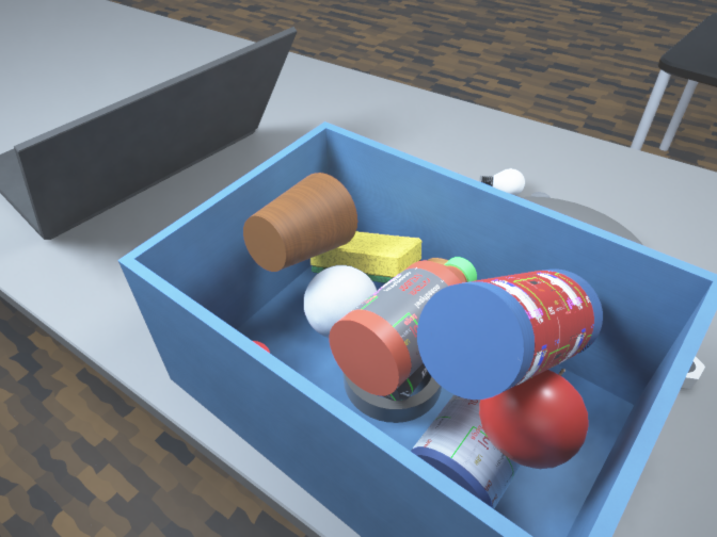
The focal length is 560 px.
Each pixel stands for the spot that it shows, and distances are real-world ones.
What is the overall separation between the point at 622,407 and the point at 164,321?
42.1 cm

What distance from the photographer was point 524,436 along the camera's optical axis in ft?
1.238

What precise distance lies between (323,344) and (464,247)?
0.576ft

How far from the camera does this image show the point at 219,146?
0.839 m

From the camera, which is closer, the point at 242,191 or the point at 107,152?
the point at 242,191

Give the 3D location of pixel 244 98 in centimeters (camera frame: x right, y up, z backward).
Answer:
(-15.6, 23.4, -75.6)

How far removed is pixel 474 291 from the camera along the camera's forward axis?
32.2 cm

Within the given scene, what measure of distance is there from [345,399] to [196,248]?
201 millimetres

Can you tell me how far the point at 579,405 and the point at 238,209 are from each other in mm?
328

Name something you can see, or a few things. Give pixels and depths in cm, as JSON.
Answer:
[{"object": "bulb", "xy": [506, 181], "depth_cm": 73.5}, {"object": "bottle", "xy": [391, 326], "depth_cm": 39.1}, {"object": "sponge", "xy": [372, 256], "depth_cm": 50.9}, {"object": "cup", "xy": [301, 223], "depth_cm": 45.6}]

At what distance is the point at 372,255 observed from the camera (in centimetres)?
50.8

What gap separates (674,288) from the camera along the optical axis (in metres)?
0.437

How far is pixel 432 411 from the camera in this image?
529mm

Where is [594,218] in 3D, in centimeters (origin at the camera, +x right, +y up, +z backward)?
(28.9, 6.1, -70.4)

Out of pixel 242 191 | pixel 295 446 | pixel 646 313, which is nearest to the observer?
pixel 295 446

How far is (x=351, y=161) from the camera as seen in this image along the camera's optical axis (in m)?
0.578

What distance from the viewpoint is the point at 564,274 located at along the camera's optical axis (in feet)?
1.352

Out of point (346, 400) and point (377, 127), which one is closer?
point (346, 400)
